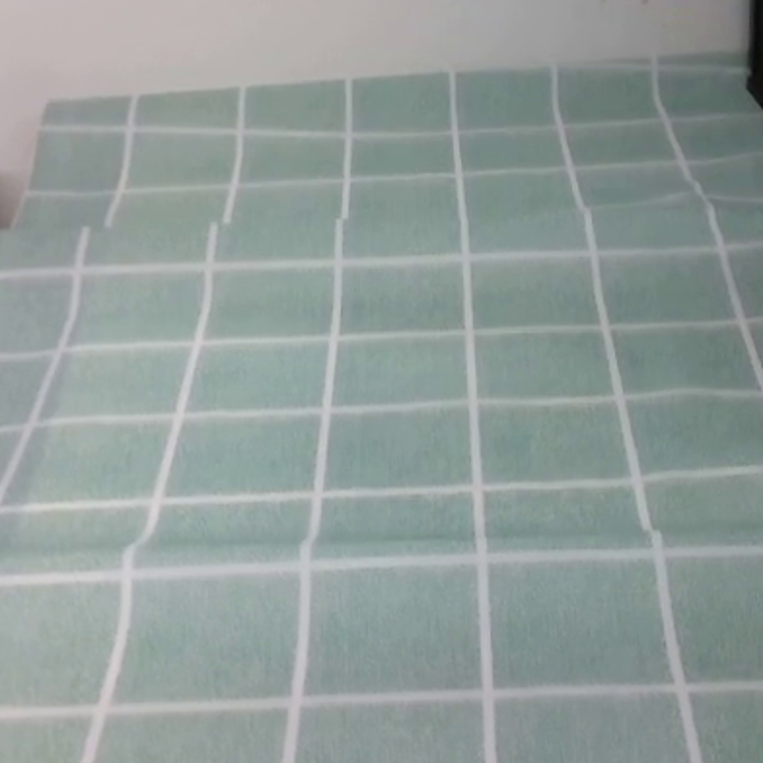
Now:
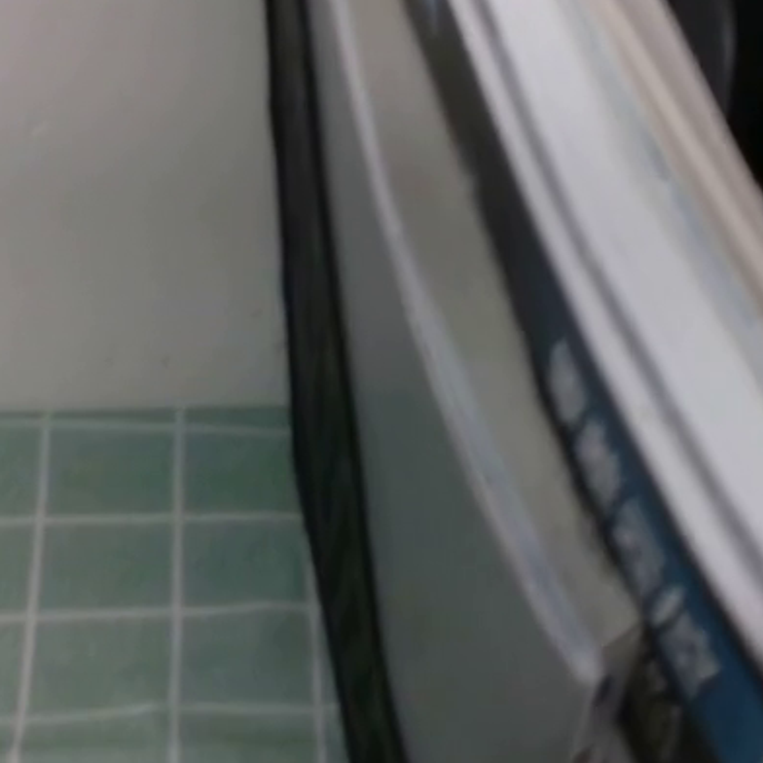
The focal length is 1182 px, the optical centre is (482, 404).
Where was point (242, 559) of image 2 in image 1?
[725, 136]
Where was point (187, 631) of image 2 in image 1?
[694, 170]
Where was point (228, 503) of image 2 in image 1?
[703, 110]
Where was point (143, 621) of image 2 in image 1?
[657, 167]
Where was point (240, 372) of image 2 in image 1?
[698, 17]
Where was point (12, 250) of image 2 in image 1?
out of view
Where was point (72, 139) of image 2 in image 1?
out of view
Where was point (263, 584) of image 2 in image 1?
[748, 146]
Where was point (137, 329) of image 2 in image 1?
out of view
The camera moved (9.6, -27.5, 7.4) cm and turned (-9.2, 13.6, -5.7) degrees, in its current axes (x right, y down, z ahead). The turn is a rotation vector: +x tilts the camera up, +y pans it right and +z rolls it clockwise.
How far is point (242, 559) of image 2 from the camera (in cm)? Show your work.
Match in image 1: (725, 136)
Lens distortion: small
With the camera's turn undone = (725, 136) rotated by (9.2, -13.6, 5.7) degrees = (481, -52)
Shift in y = -52 - 559 = -611 px
Pixels from centre = -52 - 404 = -456 px
Depth = (focal length * move down - pixels from centre * move ahead) / shift = (1182 * (-27.5) - (-456) * 7.4) / (-611) = (-32505 - (-3374.4)) / (-611) = -29130.6 / (-611) = 47.7 cm
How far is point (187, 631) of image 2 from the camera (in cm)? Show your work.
Match in image 1: (694, 170)
Lens distortion: small
With the camera's turn undone = (694, 170) rotated by (9.2, -13.6, 5.7) degrees = (447, -21)
Shift in y = -21 - 631 = -652 px
Pixels from centre = -21 - 404 = -425 px
Depth = (focal length * move down - pixels from centre * move ahead) / shift = (1182 * (-27.5) - (-425) * 7.4) / (-652) = (-32505 - (-3145)) / (-652) = -29360 / (-652) = 45.0 cm
